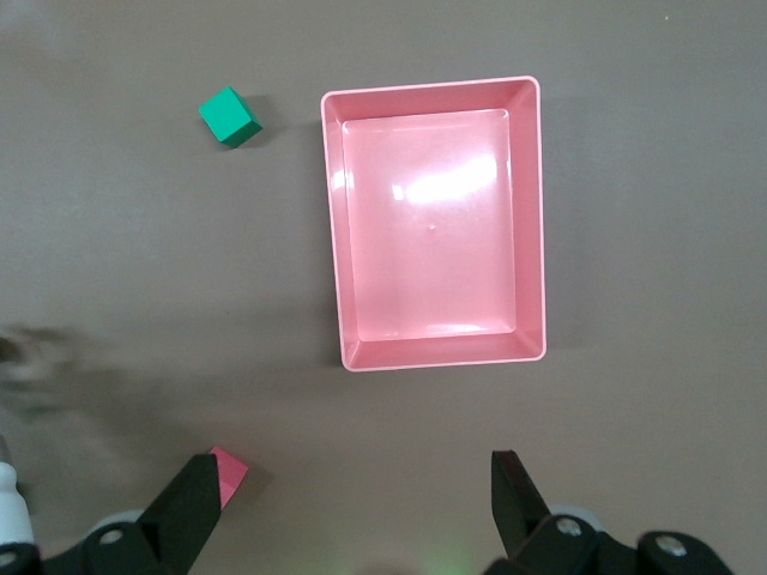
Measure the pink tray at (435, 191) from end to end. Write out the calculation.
Physical size ≈ 32.1 cm
Edge pixels: (429, 85), (447, 365)
Apparent size = √((447 − 429)² + (365 − 85)²) = 281 px
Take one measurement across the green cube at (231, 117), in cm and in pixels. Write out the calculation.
Physical size ≈ 5.2 cm
Edge pixels: (213, 131), (247, 106)
Apparent size = √((247 − 213)² + (131 − 106)²) = 42 px
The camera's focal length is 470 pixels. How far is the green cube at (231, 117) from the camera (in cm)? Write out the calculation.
Distance from the camera = focal length × physical size ÷ apparent size = 470 × 5.2 ÷ 42 = 58.2 cm
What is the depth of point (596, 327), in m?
0.632
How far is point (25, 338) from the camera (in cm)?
66.0
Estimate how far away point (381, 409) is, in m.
0.659
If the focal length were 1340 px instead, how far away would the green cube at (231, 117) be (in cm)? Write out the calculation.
Distance from the camera = focal length × physical size ÷ apparent size = 1340 × 5.2 ÷ 42 = 165.9 cm
